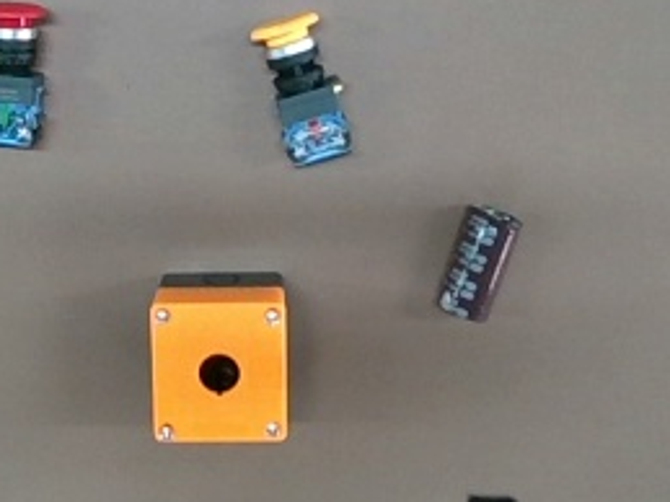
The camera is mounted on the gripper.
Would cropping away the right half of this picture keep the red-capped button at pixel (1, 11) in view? Yes.
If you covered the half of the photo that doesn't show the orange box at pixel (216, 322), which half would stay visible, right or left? Left.
